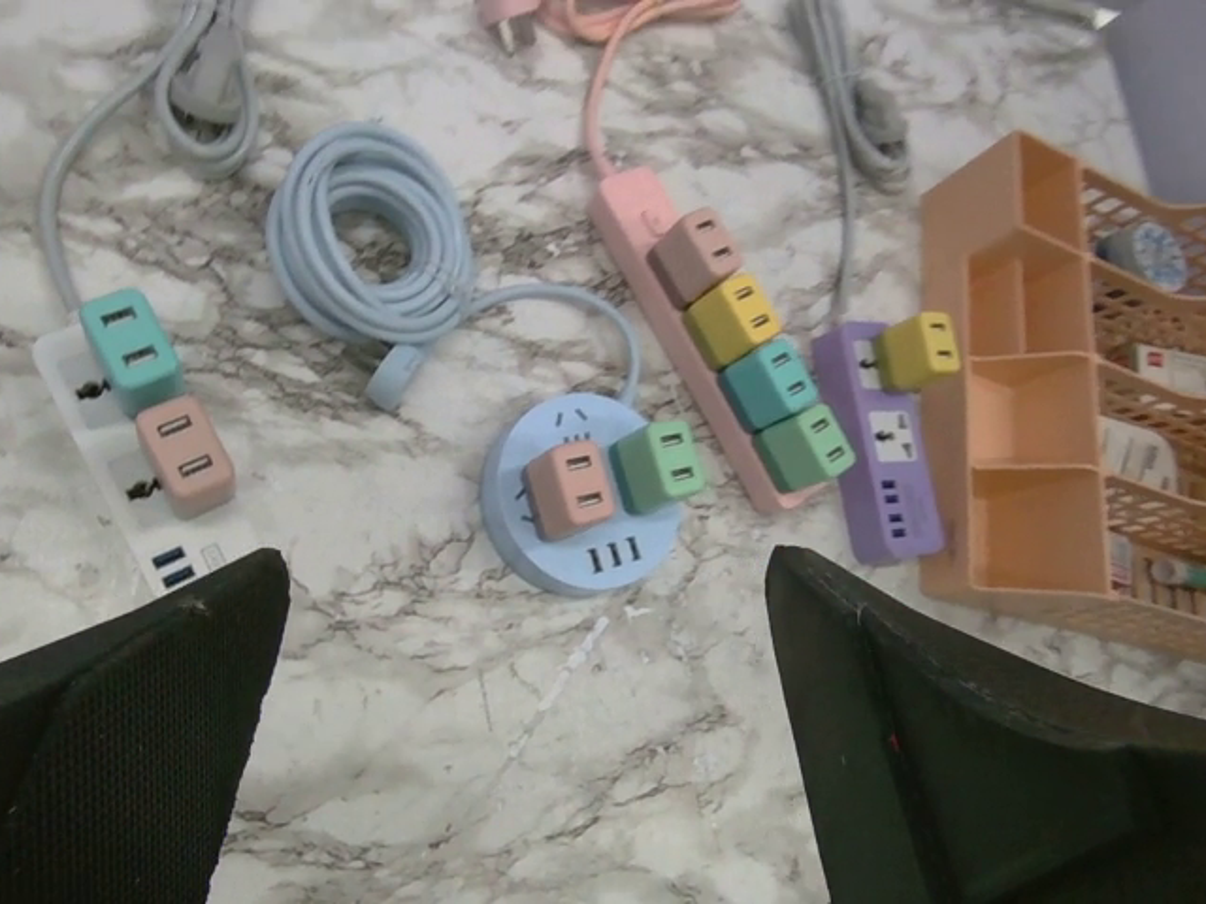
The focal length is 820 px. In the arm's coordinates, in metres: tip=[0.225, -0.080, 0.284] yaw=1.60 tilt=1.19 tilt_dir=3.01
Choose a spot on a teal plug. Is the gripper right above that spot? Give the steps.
Teal plug: pixel (129, 343)
Going straight down, the gripper lands at: (330, 649)
Error right in the picture ≈ -0.096 m
Error up in the picture ≈ 0.113 m
Picture right, in the arm's axes = (cos(yaw), sin(yaw)) = (cos(1.60), sin(1.60)) = (-0.029, 1.000)
Picture up, in the arm's axes = (-sin(yaw), cos(yaw)) = (-1.000, -0.029)
Move = error right · picture right + error up · picture up = -0.096 · (-0.029, 1.000) + 0.113 · (-1.000, -0.029) = (-0.110, -0.099) m
Target = tip + move = (0.225, -0.080) + (-0.110, -0.099) = (0.115, -0.179) m
Distance to move = √((-0.110)² + (-0.099)²) = 0.148 m
Lined up (within 0.02 m)? 0.148 ≥ 0.02, so no
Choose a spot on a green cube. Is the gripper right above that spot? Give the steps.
Green cube: pixel (807, 452)
Going straight down, the gripper lands at: (330, 649)
Error right in the picture ≈ 0.241 m
Error up in the picture ≈ 0.107 m
Picture right, in the arm's axes = (cos(yaw), sin(yaw)) = (cos(1.60), sin(1.60)) = (-0.029, 1.000)
Picture up, in the arm's axes = (-sin(yaw), cos(yaw)) = (-1.000, -0.029)
Move = error right · picture right + error up · picture up = 0.241 · (-0.029, 1.000) + 0.107 · (-1.000, -0.029) = (-0.114, 0.238) m
Target = tip + move = (0.225, -0.080) + (-0.114, 0.238) = (0.111, 0.158) m
Distance to move = √((-0.114)² + 0.238²) = 0.264 m
Lined up (within 0.02 m)? 0.264 ≥ 0.02, so no
